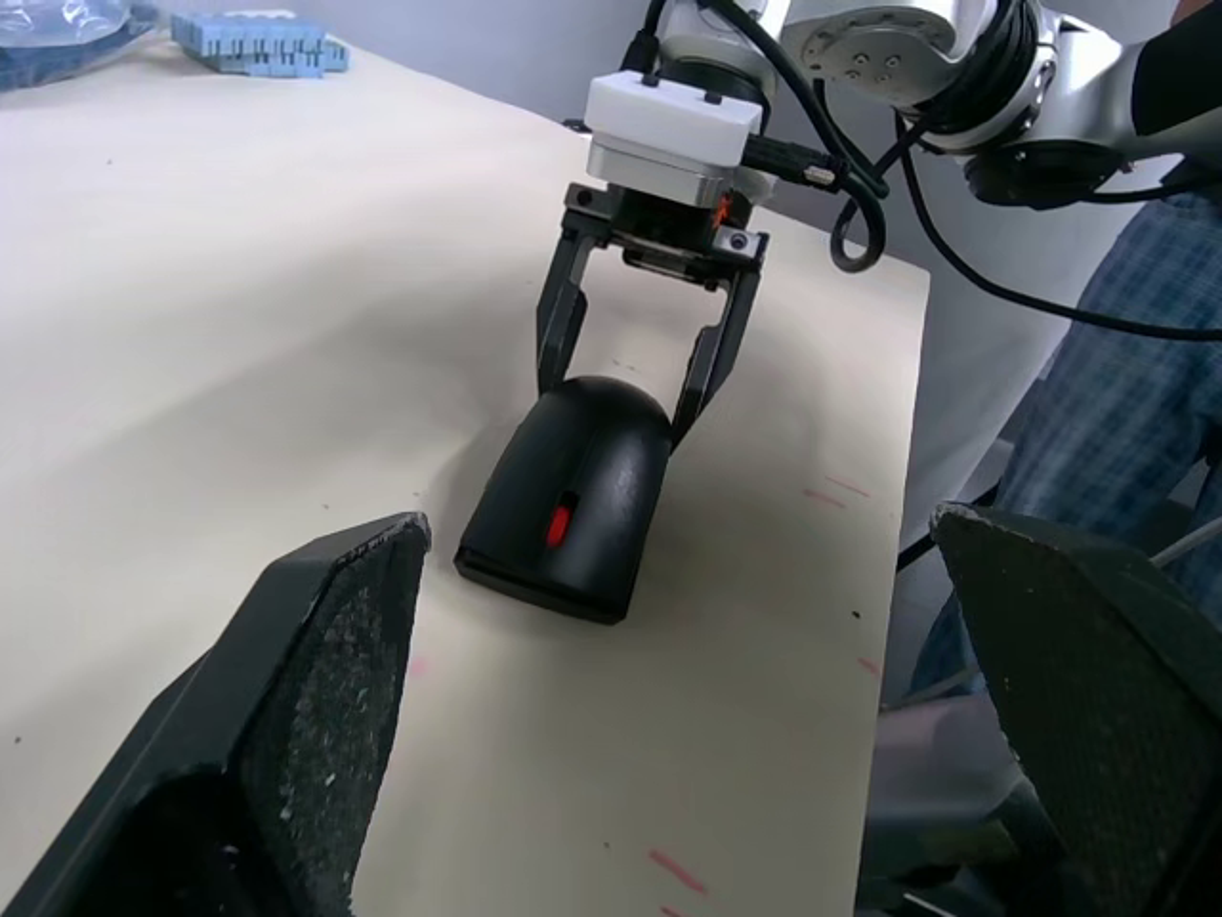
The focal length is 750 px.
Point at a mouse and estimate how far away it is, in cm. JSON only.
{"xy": [554, 539], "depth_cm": 22.3}
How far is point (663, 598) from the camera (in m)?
0.249
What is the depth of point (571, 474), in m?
0.240
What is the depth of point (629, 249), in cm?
29.0
